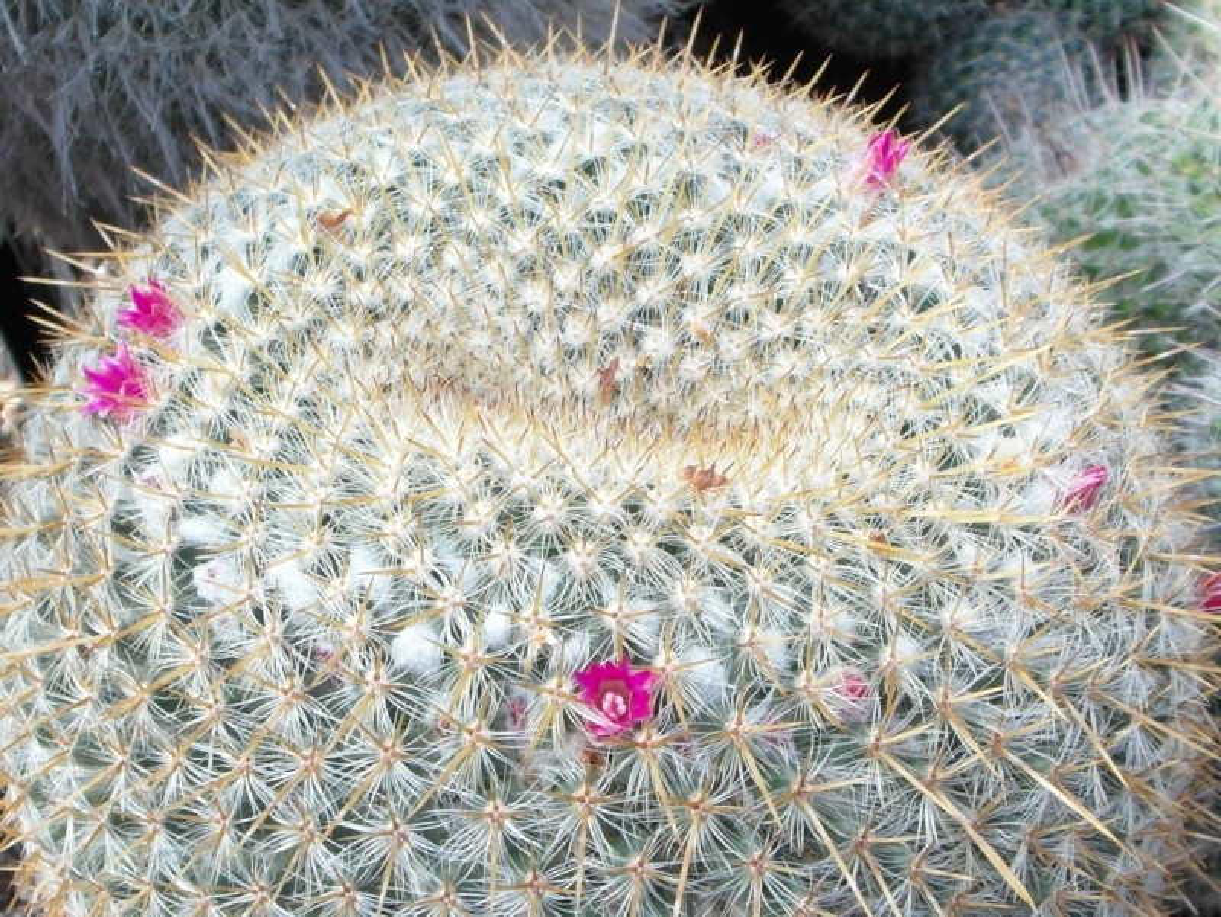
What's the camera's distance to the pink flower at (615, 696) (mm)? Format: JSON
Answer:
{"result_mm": 351}
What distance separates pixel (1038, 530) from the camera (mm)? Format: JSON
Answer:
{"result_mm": 373}
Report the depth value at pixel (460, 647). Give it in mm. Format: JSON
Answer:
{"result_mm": 354}
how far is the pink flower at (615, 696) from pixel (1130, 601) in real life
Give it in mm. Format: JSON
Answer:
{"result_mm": 101}
